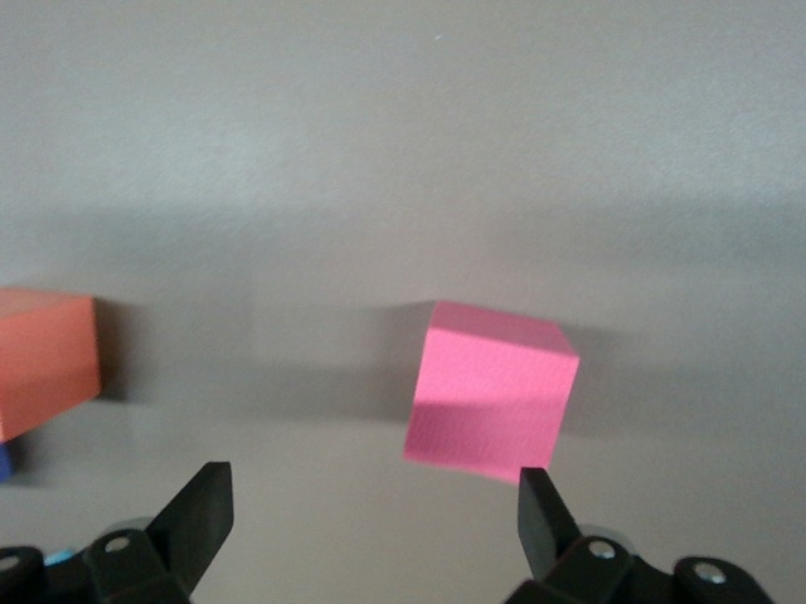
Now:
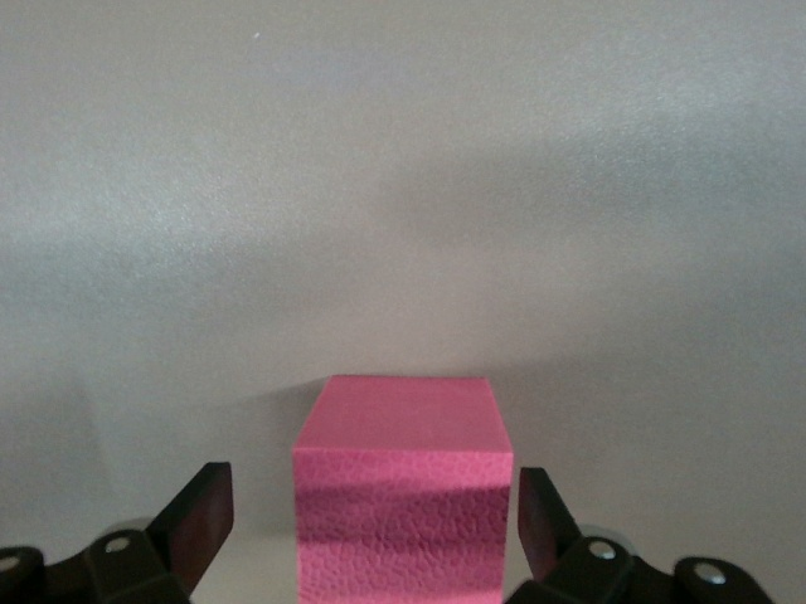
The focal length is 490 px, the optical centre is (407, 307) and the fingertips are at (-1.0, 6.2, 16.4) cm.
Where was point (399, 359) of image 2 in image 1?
[490, 299]
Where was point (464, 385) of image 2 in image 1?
[536, 328]
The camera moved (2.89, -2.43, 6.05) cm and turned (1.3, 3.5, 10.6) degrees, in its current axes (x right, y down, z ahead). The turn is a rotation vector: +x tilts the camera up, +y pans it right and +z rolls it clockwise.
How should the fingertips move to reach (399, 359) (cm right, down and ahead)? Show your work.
In image 1: (490, 299)
Lens distortion: small
With the camera's turn undone = (490, 299) rotated by (-1.3, -3.5, -10.6) degrees = (458, 298)
Disparity in y = 298 - 359 = -61 px
Pixels from centre = 298 - 307 = -9 px
Depth = (focal length * move down - pixels from centre * move ahead) / disparity = (490 * (-2.43) - (-9) * 6.05) / (-61) = (-1190.7 - (-54.45)) / (-61) = -1136.25 / (-61) = 18.6 cm
Right of the camera = (x - centre x) * depth / focal length = (399 - 407) * 18.6 / 490 = -0.3 cm
Down from the camera = (y - centre y) * depth / focal length = (359 - 307) * 18.6 / 490 = 2.0 cm
From the fingertips = (right, down, depth) - fingertips = (-0.3, 2.0, 18.6) - (-1.0, 6.2, 16.4) = (0.7, -4.2, 2.2) cm
Between the fingers? no
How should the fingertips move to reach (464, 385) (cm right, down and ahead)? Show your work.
In image 1: (536, 328)
Lens distortion: small
With the camera's turn undone = (536, 328) rotated by (-1.3, -3.5, -10.6) degrees = (507, 318)
Disparity in y = 318 - 385 = -67 px
Pixels from centre = 318 - 307 = 11 px
Depth = (focal length * move down - pixels from centre * move ahead) / disparity = (490 * (-2.43) - 11 * 6.05) / (-67) = (-1190.7 - 66.55) / (-67) = -1257.25 / (-67) = 18.8 cm
Right of the camera = (x - centre x) * depth / focal length = (464 - 407) * 18.8 / 490 = 2.2 cm
Down from the camera = (y - centre y) * depth / focal length = (385 - 307) * 18.8 / 490 = 3.0 cm
From the fingertips = (right, down, depth) - fingertips = (2.2, 3.0, 18.8) - (-1.0, 6.2, 16.4) = (3.2, -3.2, 2.4) cm
Between the fingers? no
